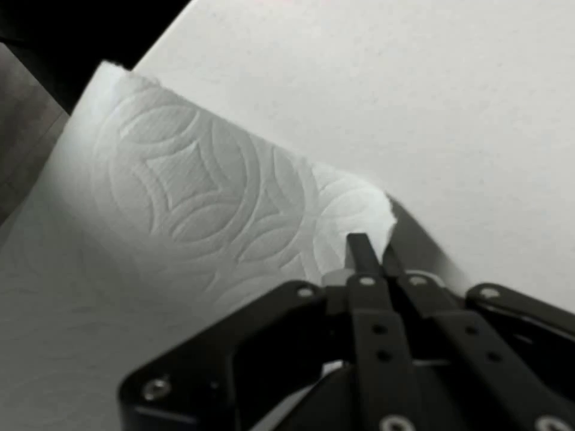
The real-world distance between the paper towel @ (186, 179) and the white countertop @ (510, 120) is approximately 12 cm.
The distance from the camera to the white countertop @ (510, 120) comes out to 16 cm.
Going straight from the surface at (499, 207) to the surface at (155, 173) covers 13 cm.
